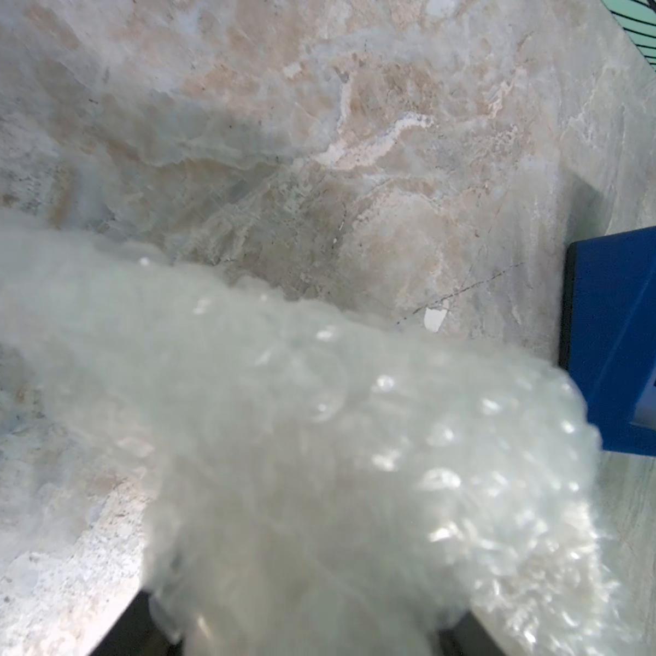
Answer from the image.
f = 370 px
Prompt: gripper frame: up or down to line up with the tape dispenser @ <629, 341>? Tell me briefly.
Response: Move the gripper down.

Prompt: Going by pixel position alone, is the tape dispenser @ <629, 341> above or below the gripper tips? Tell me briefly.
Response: In the picture, the tape dispenser @ <629, 341> is above the gripper tips.

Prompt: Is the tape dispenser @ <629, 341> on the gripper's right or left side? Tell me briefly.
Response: Measured against the claw, the tape dispenser @ <629, 341> lies right.

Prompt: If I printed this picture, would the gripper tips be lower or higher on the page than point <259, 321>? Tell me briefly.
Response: The gripper tips are lower in the picture.

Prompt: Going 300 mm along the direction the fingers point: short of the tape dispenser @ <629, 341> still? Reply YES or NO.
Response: NO

